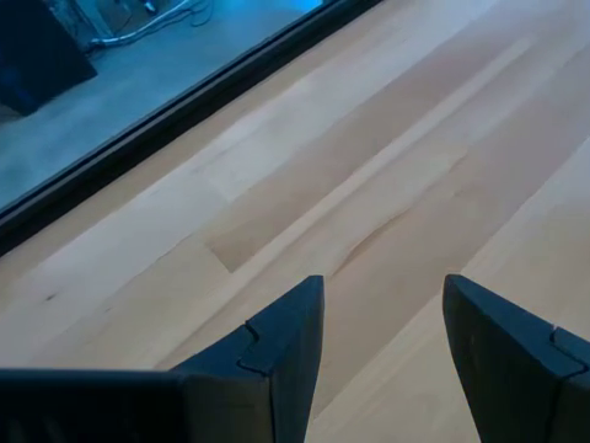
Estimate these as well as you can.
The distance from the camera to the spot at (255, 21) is two hundred forty-two centimetres.
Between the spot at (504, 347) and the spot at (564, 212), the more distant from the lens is the spot at (564, 212).
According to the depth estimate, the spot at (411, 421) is seventeen centimetres from the camera.
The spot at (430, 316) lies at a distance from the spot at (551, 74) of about twenty-seven centimetres.
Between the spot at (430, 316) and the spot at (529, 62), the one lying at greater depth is the spot at (529, 62).
